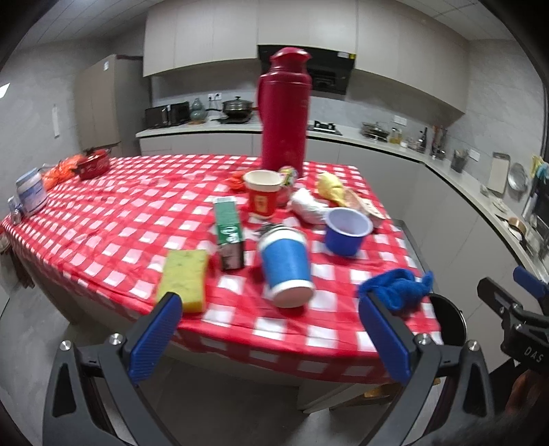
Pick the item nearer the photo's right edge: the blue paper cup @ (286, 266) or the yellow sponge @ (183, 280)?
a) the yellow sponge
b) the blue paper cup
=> b
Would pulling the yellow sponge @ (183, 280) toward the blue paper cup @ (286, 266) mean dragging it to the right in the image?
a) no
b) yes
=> b
